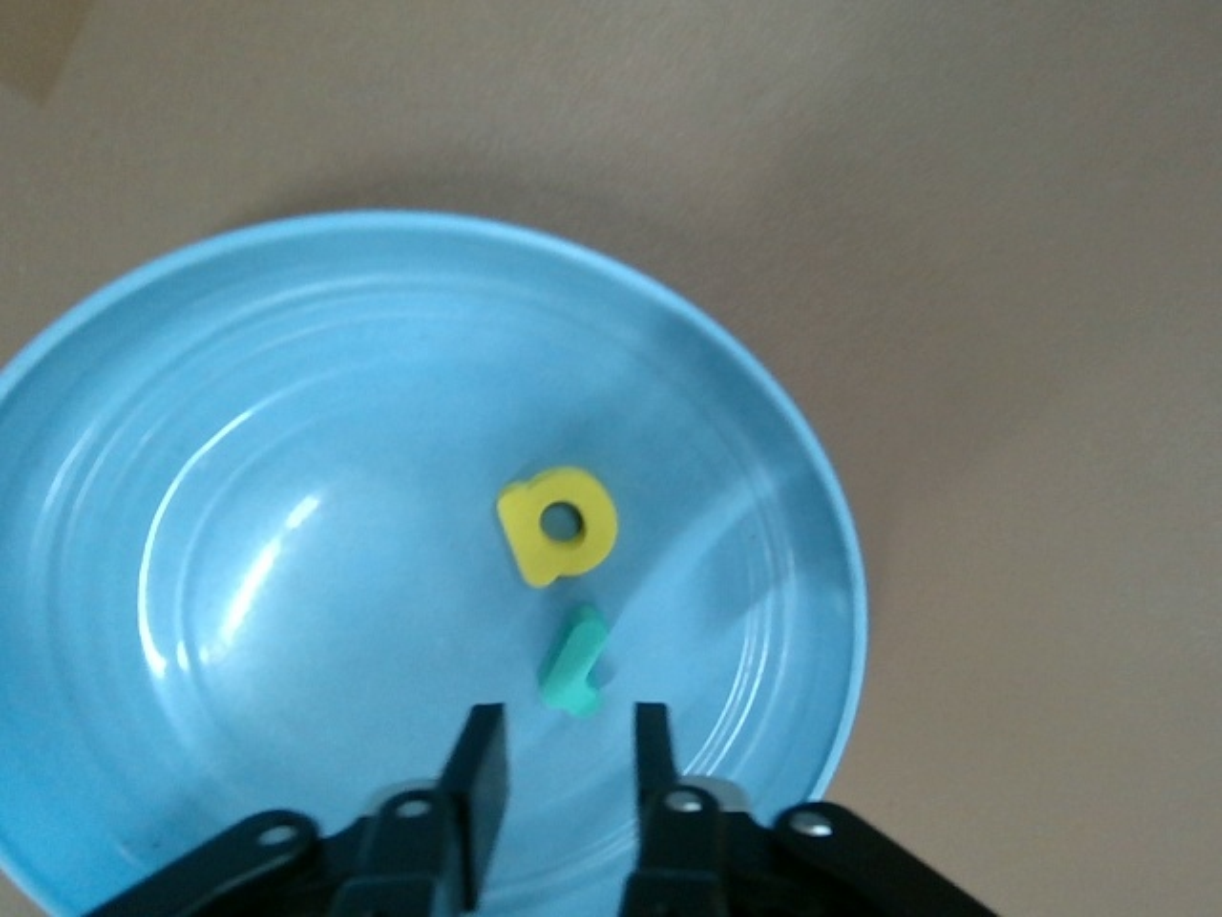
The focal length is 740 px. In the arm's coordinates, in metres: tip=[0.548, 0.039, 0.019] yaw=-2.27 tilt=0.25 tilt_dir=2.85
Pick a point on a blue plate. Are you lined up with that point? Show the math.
Blue plate: at (264, 597)
Spot straight below the gripper: (567, 698)
Offset right in the image: about -0.068 m
Offset up in the image: about 0.030 m
Image right, in the arm's axes = (cos(yaw), sin(yaw)) = (cos(-2.27), sin(-2.27)) = (-0.644, -0.765)
Image up, in the arm's axes = (-sin(yaw), cos(yaw)) = (0.765, -0.644)
Move = offset right * image right + offset up * image up = -0.068 * (-0.644, -0.765) + 0.030 * (0.765, -0.644) = (0.067, 0.033) m
New position = tip + move = (0.548, 0.039) + (0.067, 0.033) = (0.615, 0.072) m
Length of the move = sqrt(0.067^2 + 0.033^2) = 0.075 m
Lined up (within 0.02 m)? 0.075 >= 0.02, so no
